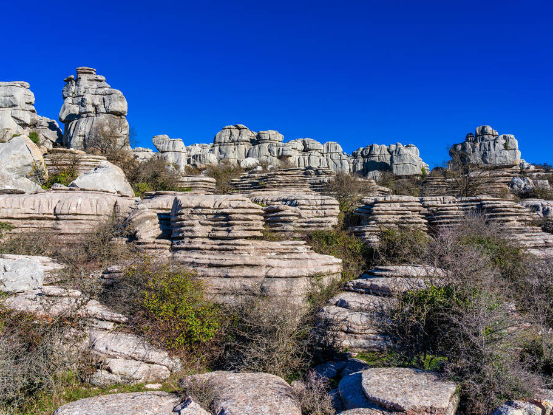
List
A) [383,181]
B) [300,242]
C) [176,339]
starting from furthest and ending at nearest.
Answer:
[383,181] → [300,242] → [176,339]

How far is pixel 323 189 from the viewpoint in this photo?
20.1 metres

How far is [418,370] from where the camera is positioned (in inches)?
199

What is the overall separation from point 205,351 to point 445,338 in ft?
13.5

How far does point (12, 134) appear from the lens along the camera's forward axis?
22660 mm

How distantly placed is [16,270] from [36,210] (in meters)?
3.57

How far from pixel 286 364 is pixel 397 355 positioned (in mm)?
1880

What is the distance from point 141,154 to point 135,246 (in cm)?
2898

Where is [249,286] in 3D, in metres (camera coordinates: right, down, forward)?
(-0.62, 1.78, 7.96)

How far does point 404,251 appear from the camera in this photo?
10721mm

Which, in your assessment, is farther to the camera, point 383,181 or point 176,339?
point 383,181

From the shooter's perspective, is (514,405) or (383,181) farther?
(383,181)

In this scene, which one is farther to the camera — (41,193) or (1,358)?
(41,193)

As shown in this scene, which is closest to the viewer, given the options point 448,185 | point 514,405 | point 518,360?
point 514,405

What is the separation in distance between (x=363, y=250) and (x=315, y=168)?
14038mm

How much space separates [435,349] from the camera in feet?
18.3

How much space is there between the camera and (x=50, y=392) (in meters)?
5.08

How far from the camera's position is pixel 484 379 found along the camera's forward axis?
4.61 meters

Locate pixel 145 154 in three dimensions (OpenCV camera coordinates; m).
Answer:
(-13.30, -5.35, 35.42)

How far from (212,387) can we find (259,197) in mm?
8413

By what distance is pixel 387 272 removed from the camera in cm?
870

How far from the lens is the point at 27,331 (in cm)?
557

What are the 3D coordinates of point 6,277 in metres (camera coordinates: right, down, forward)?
(-5.46, 1.42, 6.96)
